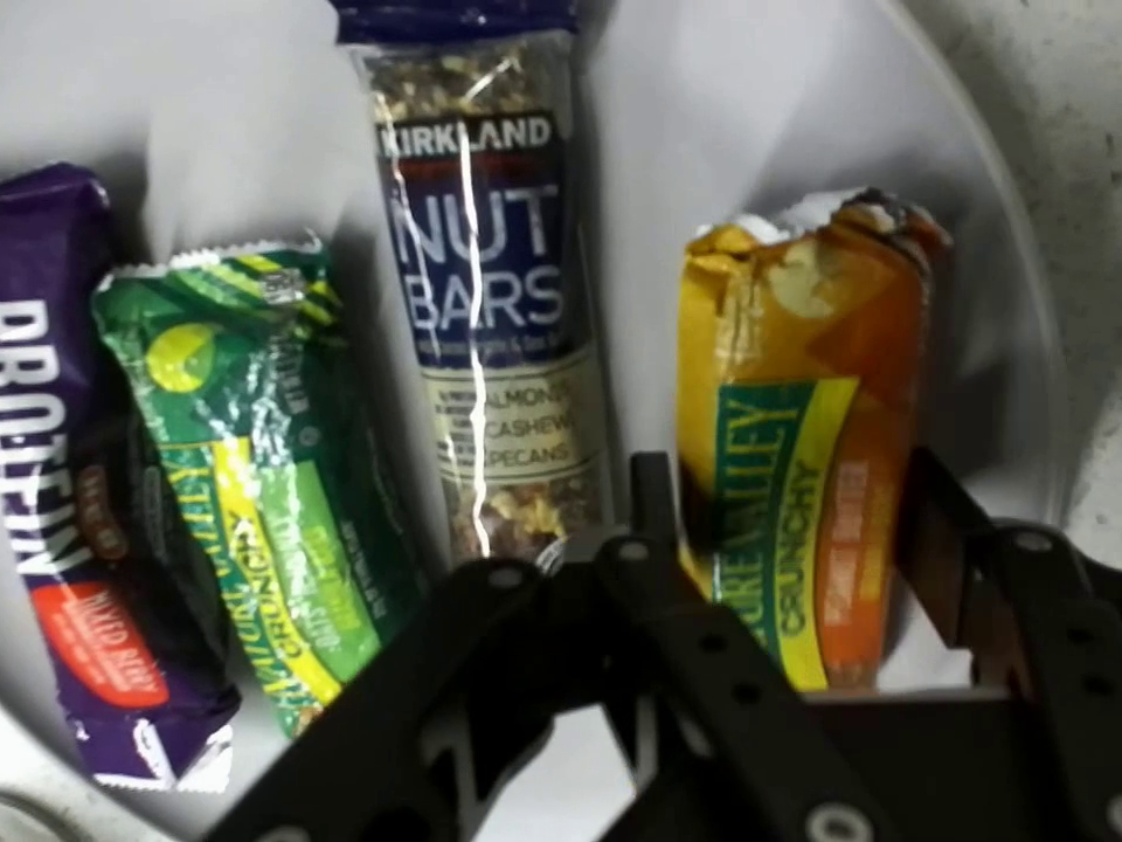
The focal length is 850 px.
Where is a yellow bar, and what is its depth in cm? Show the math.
Position in the image: (805, 340)
Opposite edges: (676, 416), (910, 452)
Size in pixels = √((910 − 676)² + (452 − 416)²) = 237 px
Real size ≈ 4.0 cm
Distance from the camera = focal length × real size / size in pixels = 850 × 4.0 / 237 = 14.3 cm
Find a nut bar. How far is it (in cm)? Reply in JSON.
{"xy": [484, 281], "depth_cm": 15.5}
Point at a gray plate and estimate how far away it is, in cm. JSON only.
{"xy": [234, 130], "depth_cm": 17.0}
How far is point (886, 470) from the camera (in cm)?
14.6
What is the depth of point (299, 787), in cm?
8.1
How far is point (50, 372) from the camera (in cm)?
17.0
